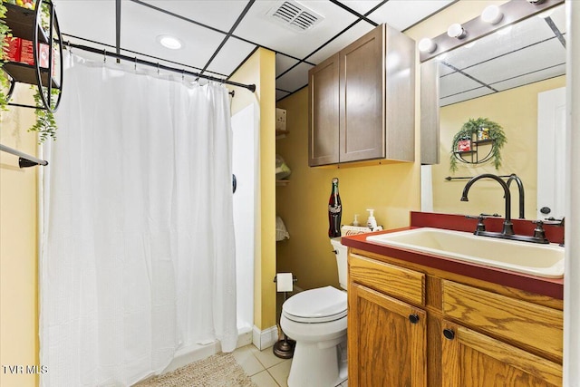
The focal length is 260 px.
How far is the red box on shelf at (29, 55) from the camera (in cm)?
71.9
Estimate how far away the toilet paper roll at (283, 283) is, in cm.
193.8
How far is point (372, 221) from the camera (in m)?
1.809
